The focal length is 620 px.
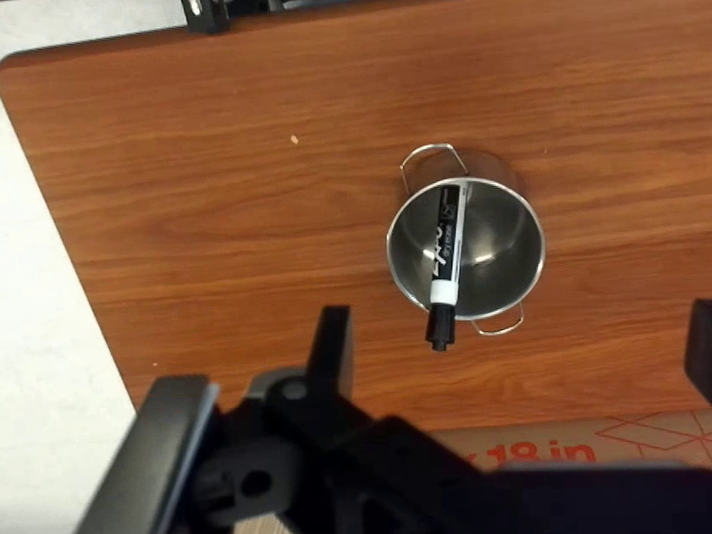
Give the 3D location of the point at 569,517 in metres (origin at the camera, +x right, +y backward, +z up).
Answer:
(0.027, -0.078, -0.032)

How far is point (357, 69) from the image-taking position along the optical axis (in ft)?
1.297

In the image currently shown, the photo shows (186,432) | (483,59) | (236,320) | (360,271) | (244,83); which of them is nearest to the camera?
(186,432)

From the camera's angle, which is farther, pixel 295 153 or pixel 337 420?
pixel 295 153

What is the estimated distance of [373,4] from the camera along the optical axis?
381 millimetres

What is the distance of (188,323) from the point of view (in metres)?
0.508

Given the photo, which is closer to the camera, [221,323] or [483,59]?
[483,59]

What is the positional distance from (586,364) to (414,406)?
0.146m

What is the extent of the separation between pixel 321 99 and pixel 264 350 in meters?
0.212

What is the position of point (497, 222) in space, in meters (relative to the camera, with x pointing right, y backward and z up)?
(0.100, -0.431, 0.032)

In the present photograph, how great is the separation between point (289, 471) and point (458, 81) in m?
0.324

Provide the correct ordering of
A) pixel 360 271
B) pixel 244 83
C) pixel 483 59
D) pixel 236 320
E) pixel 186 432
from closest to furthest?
pixel 186 432 < pixel 483 59 < pixel 244 83 < pixel 360 271 < pixel 236 320

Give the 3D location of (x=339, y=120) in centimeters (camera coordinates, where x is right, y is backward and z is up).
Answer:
(-1.0, -41.2, 9.7)

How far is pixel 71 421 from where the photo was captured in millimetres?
1817

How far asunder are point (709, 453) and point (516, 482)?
46.7cm

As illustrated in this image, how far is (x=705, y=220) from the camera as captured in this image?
41.1cm

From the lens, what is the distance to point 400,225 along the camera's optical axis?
1.311 ft

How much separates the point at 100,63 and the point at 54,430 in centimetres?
167.9

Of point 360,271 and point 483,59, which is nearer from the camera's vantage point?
point 483,59

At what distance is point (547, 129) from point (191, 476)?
0.355 metres

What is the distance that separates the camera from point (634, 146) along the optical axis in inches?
15.43

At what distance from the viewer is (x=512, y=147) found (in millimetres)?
403

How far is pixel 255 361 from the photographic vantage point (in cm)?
51.9
